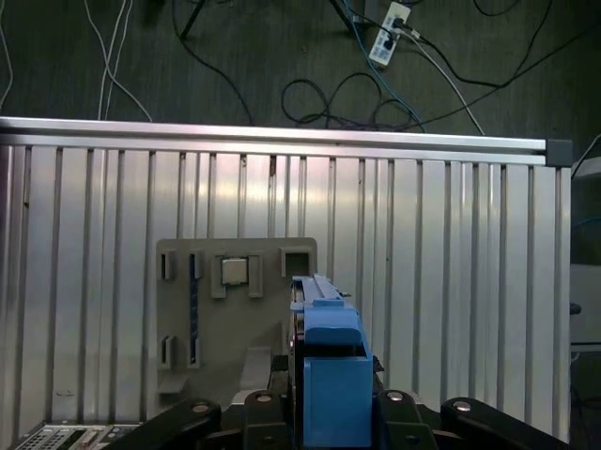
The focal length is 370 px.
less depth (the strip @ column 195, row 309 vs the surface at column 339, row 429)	the surface at column 339, row 429
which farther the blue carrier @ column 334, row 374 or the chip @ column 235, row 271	the chip
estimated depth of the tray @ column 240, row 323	482 mm
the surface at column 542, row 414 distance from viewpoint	508 mm
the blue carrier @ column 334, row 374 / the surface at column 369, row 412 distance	15 mm
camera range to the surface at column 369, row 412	110 mm
